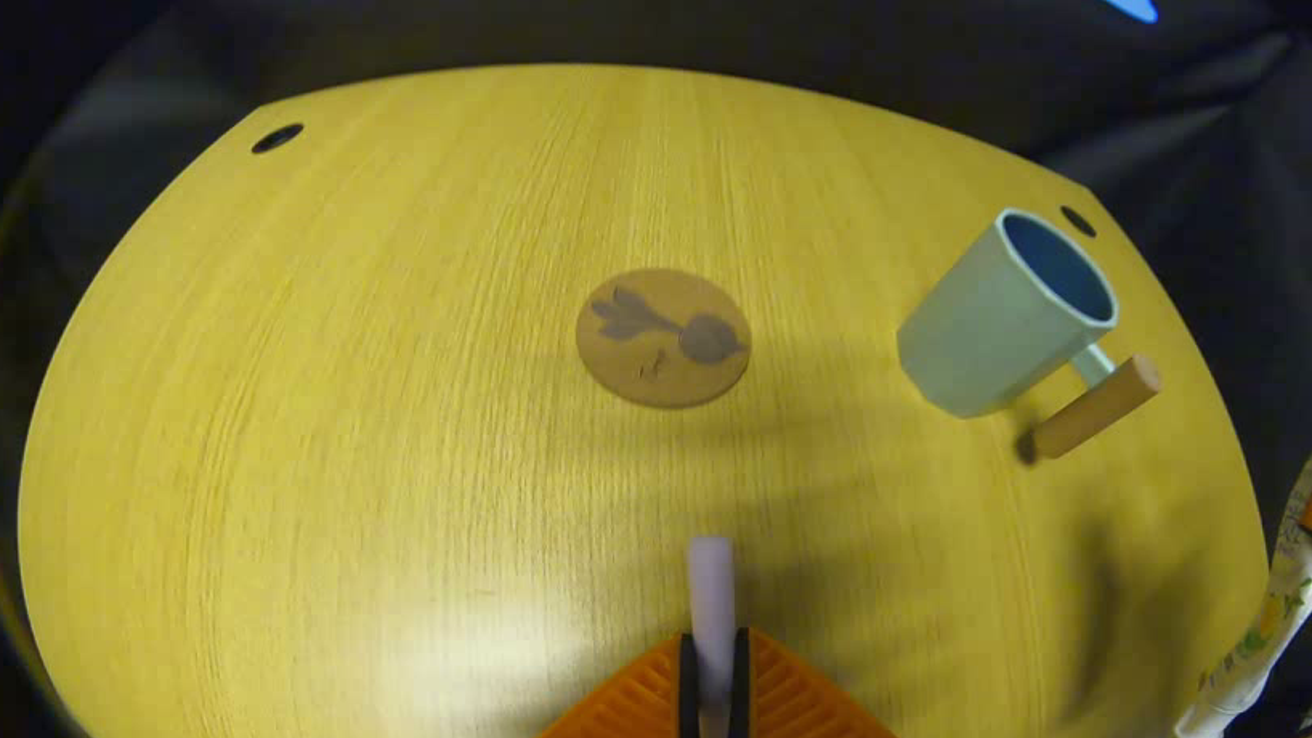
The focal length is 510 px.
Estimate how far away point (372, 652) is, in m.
0.14
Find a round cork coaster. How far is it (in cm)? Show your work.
Position in the image: (661, 323)
Edge pixels: (578, 338), (749, 338)
Size in the image = 749 - 578 = 171 px
Actual size ~ 7.5 cm
Distance from the camera = focal length * actual size / size in the image = 510 * 7.5 / 171 = 22.4 cm
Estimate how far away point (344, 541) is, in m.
0.15
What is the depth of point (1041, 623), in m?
0.20
